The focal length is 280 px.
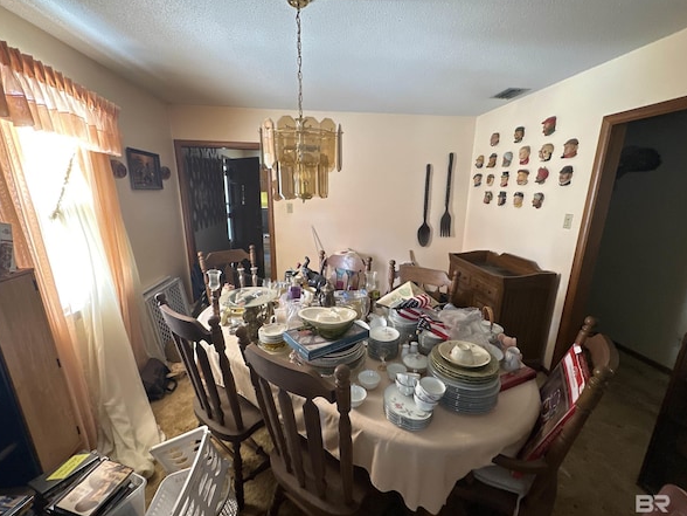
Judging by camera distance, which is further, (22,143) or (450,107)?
(450,107)

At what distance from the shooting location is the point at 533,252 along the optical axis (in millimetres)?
2403

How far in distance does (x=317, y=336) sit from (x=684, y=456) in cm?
186

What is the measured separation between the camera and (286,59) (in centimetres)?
182

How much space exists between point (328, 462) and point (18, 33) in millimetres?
2461

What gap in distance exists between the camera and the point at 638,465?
5.07 ft

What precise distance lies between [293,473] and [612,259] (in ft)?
10.8

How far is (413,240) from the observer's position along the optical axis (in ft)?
11.2

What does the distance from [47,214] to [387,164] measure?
2.81 metres

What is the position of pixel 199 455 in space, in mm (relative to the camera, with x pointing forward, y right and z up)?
(985, -523, -717)

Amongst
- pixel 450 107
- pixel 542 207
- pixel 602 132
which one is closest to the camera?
pixel 602 132

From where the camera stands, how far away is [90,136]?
1614 mm

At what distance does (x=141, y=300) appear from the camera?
2.11m

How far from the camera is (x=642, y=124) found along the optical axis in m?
2.34

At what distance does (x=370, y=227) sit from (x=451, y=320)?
6.93 feet

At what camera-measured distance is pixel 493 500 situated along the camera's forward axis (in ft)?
3.15

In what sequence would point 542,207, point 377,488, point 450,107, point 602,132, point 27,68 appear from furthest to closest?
1. point 450,107
2. point 542,207
3. point 602,132
4. point 27,68
5. point 377,488

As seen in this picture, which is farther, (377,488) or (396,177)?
(396,177)

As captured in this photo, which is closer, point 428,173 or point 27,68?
point 27,68

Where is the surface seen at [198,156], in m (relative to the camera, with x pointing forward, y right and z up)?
(3.59, -1.86, 1.29)

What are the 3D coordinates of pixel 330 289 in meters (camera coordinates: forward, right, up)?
(1.46, -0.07, -0.17)

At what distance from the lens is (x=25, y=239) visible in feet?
4.21

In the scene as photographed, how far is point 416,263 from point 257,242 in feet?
8.07
